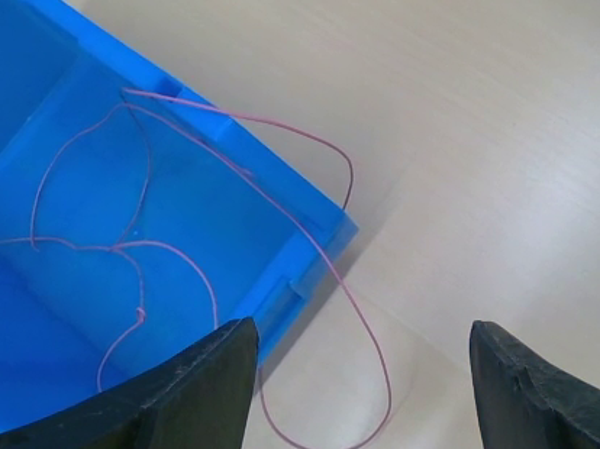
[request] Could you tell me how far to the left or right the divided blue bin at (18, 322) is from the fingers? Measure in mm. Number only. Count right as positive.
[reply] -177
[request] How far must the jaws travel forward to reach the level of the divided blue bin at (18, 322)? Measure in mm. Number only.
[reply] 76
